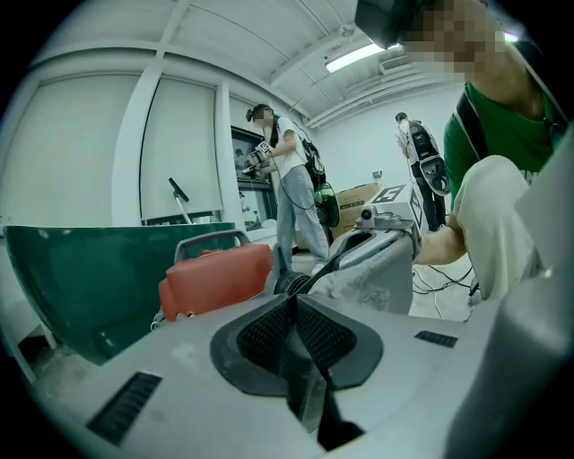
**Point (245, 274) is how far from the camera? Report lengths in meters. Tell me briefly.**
Point (245, 274) lies at roughly 0.18m from the camera.

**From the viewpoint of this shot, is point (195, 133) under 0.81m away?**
nope

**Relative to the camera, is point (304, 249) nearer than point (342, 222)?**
nope

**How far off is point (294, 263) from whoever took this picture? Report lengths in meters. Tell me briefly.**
Point (294, 263) sits 1.49m from the camera.

